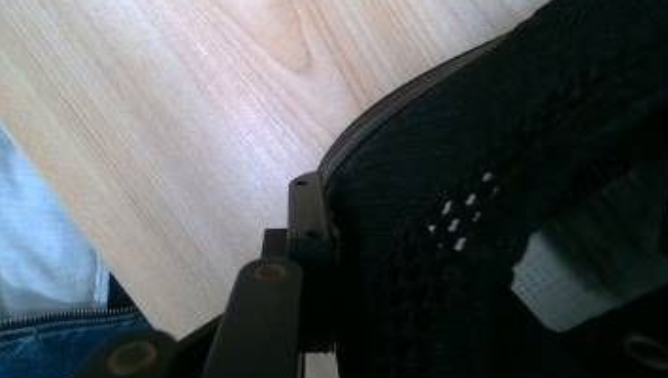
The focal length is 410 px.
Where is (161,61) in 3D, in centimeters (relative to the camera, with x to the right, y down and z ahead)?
(-6.5, -4.8, 14.8)

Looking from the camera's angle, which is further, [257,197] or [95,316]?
[95,316]

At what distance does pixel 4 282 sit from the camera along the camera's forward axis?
238 millimetres

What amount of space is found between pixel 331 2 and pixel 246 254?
9.8 cm

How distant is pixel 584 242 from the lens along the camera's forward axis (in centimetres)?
14.4

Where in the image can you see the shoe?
[521, 138]

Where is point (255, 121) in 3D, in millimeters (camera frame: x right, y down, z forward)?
(-29, -25, 150)

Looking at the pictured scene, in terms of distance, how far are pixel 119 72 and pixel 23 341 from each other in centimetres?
20.2

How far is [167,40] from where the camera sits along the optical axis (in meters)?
0.147

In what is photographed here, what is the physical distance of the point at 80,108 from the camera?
156 mm

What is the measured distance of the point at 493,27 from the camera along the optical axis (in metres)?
0.134

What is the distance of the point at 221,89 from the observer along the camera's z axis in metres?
0.148

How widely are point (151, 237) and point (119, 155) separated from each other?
3.5cm

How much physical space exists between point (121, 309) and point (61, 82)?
17.3 cm

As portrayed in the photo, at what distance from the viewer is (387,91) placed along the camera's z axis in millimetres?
142

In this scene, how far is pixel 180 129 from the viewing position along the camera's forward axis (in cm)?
15.3

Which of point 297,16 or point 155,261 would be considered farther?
point 155,261

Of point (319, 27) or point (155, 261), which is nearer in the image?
point (319, 27)
